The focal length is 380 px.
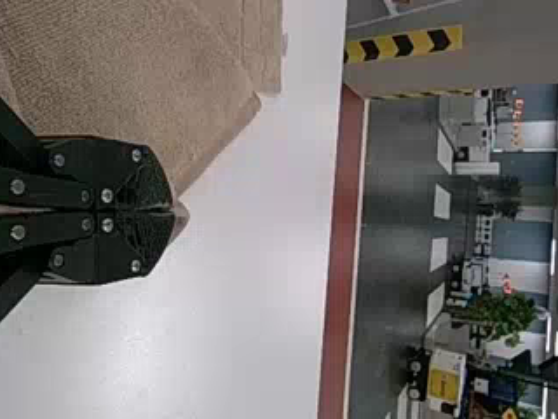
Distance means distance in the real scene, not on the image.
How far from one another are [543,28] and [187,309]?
2.10 metres

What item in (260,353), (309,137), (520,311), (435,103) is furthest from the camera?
(520,311)

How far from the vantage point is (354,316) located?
3153 millimetres

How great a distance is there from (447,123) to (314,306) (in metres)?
6.79

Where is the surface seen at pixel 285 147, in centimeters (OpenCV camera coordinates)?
(0.8, -7.2, 43.8)

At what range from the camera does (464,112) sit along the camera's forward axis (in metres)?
6.16

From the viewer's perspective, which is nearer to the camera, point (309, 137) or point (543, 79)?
point (309, 137)

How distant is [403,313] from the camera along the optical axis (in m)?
4.66

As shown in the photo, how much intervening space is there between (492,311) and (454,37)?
7.71 meters

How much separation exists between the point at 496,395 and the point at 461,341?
15.730 feet

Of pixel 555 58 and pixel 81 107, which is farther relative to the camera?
pixel 555 58

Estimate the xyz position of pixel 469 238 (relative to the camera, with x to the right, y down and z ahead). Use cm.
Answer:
(616.6, 92.8, 1185.2)

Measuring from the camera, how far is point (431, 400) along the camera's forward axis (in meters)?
4.79

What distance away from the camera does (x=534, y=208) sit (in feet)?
42.10

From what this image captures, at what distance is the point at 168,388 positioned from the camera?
312 mm

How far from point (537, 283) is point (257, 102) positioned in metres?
15.36

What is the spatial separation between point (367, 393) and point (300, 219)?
3.60m

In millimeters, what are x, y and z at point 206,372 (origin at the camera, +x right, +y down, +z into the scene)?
(-66, 149, 349)

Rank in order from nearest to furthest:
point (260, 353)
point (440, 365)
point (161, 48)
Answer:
point (161, 48) → point (260, 353) → point (440, 365)

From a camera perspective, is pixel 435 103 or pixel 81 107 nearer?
pixel 81 107

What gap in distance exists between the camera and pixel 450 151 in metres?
7.66

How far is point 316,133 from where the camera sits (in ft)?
1.64

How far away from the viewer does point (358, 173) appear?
3029mm
